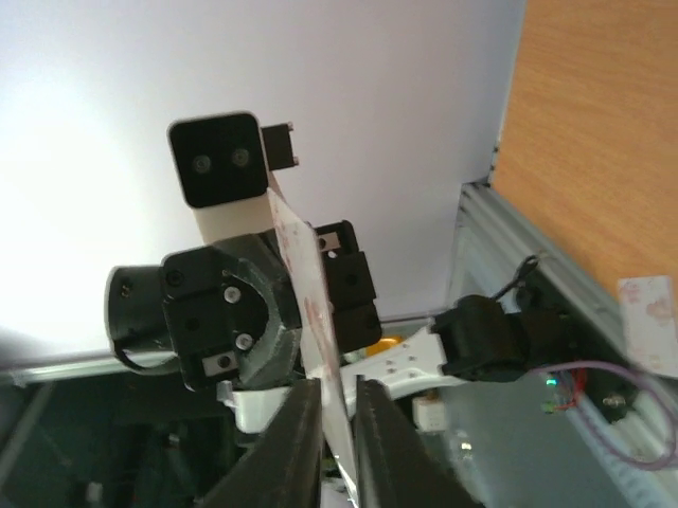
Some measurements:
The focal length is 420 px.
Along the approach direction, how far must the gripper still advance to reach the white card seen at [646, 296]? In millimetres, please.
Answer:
Around 244 millimetres to go.
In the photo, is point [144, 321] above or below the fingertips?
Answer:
In the photo, point [144, 321] is above the fingertips.
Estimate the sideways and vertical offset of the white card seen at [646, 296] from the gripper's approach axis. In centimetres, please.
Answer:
Move 27.4 centimetres to the right and 12.5 centimetres down.
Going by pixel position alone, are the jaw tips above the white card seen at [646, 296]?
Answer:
No.
